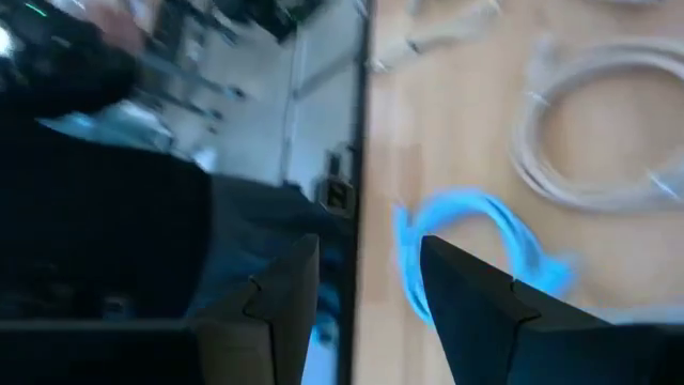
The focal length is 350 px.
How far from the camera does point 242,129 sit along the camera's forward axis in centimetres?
329.7

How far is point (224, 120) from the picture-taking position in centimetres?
376.7

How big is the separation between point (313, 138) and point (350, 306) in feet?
6.14

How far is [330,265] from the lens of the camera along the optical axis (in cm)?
44.6

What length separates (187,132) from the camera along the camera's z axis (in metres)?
3.71

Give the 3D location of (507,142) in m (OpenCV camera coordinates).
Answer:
(0.150, -0.043, 0.312)

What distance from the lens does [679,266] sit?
20.5 cm

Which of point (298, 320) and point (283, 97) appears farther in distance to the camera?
point (283, 97)

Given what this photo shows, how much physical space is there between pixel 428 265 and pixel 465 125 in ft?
0.94

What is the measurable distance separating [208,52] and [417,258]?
4299 mm

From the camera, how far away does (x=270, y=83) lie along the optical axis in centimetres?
307.1

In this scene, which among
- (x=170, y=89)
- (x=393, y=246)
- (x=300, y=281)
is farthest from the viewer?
(x=170, y=89)

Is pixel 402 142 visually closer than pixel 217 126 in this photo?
Yes

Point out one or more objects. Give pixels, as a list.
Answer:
- blue cable (486, 246)

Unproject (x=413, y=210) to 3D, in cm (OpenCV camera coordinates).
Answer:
(7.8, 2.1, 37.5)

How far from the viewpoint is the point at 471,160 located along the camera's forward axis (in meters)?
0.34

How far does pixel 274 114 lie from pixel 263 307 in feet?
9.44

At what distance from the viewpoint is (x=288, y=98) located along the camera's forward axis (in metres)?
2.69
